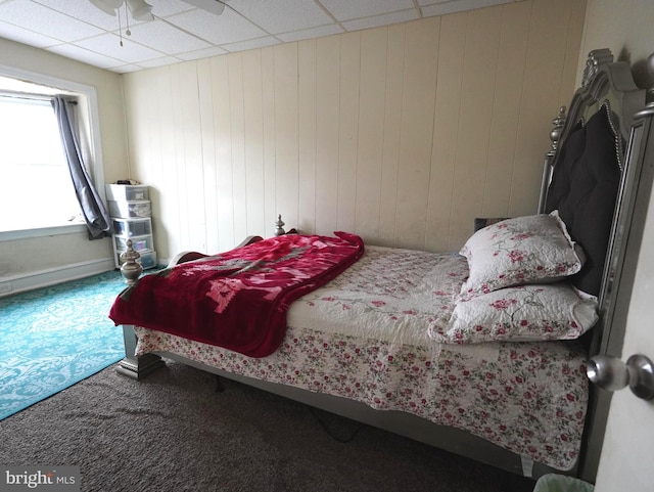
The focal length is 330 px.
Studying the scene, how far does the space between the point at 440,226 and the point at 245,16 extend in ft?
7.37

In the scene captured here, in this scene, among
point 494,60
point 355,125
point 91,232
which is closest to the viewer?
point 494,60

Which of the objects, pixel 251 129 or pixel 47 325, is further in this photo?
pixel 251 129

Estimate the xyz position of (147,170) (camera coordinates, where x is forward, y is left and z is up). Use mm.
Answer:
(4035, 2186, 922)

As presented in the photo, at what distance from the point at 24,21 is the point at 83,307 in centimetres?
238

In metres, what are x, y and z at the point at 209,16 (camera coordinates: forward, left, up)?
(2.54, 0.90, 1.75)

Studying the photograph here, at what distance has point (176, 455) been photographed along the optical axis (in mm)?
1394

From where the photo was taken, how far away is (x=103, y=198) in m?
3.91

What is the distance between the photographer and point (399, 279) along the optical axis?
1914mm

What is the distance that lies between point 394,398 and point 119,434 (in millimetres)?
1260

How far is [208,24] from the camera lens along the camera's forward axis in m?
2.65

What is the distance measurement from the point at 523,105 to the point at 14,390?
3.64 meters

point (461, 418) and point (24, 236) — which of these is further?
point (24, 236)

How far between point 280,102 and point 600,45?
2.38 metres

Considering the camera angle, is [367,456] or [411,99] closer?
[367,456]

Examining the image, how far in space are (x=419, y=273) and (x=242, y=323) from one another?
3.65ft

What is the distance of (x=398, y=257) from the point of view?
2.47 metres

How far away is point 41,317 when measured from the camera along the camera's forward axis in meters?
2.75

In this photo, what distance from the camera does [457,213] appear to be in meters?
2.68

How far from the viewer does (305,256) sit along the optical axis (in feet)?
7.62

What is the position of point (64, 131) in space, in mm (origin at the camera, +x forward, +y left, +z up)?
(3637, 2879, 1257)

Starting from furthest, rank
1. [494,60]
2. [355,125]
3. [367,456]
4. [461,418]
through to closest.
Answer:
[355,125] > [494,60] > [367,456] > [461,418]

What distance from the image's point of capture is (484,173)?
255 centimetres
